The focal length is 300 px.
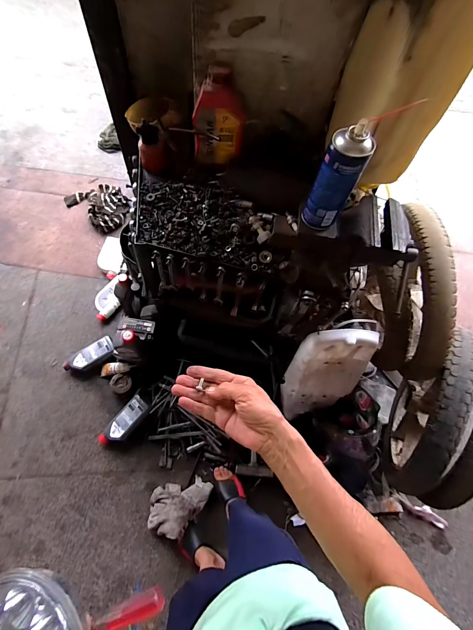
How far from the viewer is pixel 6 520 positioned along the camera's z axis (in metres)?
1.036

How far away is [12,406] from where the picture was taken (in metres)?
1.190

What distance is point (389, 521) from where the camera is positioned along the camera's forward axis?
4.044 feet

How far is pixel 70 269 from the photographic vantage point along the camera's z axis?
148.6cm

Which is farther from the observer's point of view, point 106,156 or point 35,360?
point 106,156

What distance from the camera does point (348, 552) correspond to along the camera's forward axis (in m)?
0.335

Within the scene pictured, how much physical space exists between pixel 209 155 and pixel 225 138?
5.3cm

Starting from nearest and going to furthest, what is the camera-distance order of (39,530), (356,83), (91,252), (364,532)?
(364,532), (356,83), (39,530), (91,252)

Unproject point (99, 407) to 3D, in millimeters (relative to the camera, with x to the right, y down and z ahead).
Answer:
(-589, 392, 1241)

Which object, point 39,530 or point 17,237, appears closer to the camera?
point 39,530

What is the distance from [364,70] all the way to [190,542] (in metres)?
1.393

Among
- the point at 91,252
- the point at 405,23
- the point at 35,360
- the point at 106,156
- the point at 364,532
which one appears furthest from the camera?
the point at 106,156

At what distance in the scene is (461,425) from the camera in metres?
0.837

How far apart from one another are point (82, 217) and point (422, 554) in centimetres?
213.7

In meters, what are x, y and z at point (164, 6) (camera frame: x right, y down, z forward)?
(-0.184, -0.770, 0.730)

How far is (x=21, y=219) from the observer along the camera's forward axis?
157.0cm

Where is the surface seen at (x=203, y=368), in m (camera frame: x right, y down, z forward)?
(-0.050, 0.075, 0.425)

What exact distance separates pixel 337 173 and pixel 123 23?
75.2cm

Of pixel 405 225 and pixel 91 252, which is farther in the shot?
pixel 91 252

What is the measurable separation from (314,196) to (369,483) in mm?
1091

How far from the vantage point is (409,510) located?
1.245 metres

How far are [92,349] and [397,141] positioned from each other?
1.256m

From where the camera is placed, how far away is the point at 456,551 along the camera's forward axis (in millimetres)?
1214
